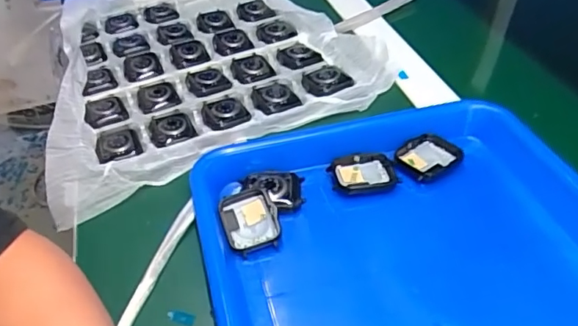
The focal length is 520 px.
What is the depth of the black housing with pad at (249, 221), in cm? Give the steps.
Endpoints: (242, 190), (261, 248)
True size ~ 4.3 cm
Size in the image = sqrt((261 - 242)**2 + (248 - 190)**2) = 61 px
Distance = focal length * true size / size in the image = 520 * 4.3 / 61 = 36.7 cm
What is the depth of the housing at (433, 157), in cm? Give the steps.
Endpoints: (407, 174), (447, 140)
True size ~ 4.0 cm
Size in the image = sqrt((447 - 407)**2 + (174 - 140)**2) = 52 px
Distance = focal length * true size / size in the image = 520 * 4.0 / 52 = 40.0 cm
